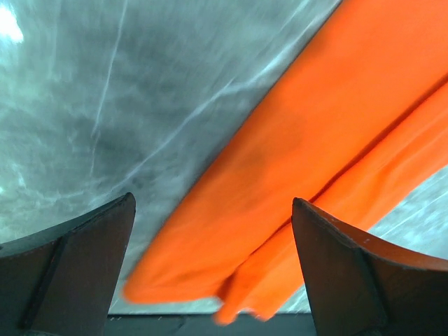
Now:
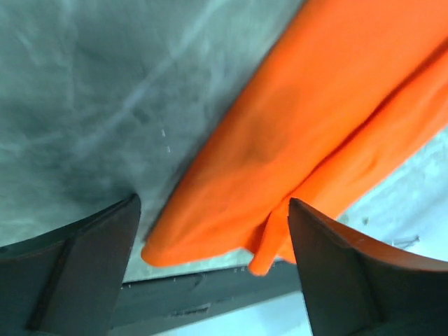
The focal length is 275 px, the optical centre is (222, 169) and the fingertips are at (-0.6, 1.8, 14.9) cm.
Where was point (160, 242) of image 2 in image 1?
[139, 281]
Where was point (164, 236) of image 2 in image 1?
[144, 275]
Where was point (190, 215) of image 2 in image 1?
[165, 260]
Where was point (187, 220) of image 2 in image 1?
[163, 263]
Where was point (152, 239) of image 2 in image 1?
[134, 278]
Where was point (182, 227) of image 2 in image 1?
[158, 269]
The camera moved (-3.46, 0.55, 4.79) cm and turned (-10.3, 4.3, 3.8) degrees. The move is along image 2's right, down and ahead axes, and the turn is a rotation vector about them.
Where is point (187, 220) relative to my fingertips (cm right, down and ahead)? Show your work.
Same point in image 1: (163, 263)
Lens distortion: small
Without the rotation = (163, 263) rotated by (10.3, -4.3, -3.8) degrees = (149, 216)
Shift in x = 149 - 187 = -38 px
Pixels from centre = 149 - 222 = -73 px
Depth = (focal length * move right - pixels from centre * move ahead) / shift = (275 * (-3.46) - (-73) * 4.79) / (-38) = (-951.5 - (-349.67)) / (-38) = -601.83 / (-38) = 15.8 cm
Right of the camera = (x - centre x) * depth / focal length = (187 - 222) * 15.8 / 275 = -2.0 cm
Down from the camera = (y - centre y) * depth / focal length = (220 - 169) * 15.8 / 275 = 2.9 cm
Offset = (right, down, depth) - fingertips = (-2.0, 2.9, 15.8) - (-0.6, 1.8, 14.9) = (-1.4, 1.1, 0.9) cm
Between the fingers? maybe
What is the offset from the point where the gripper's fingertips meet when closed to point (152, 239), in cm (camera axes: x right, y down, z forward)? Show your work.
Same point in image 1: (134, 278)
Lens distortion: small
Without the rotation = (134, 278) rotated by (10.3, -4.3, -3.8) degrees = (122, 232)
Shift in x = 122 - 152 = -30 px
Pixels from centre = 122 - 222 = -100 px
Depth = (focal length * move right - pixels from centre * move ahead) / shift = (275 * (-3.46) - (-100) * 4.79) / (-30) = (-951.5 - (-479)) / (-30) = -472.5 / (-30) = 15.8 cm
Right of the camera = (x - centre x) * depth / focal length = (152 - 222) * 15.8 / 275 = -4.0 cm
Down from the camera = (y - centre y) * depth / focal length = (239 - 169) * 15.8 / 275 = 4.0 cm
Offset = (right, down, depth) - fingertips = (-4.0, 4.0, 15.8) - (-0.6, 1.8, 14.9) = (-3.4, 2.2, 0.9) cm
Between the fingers? no
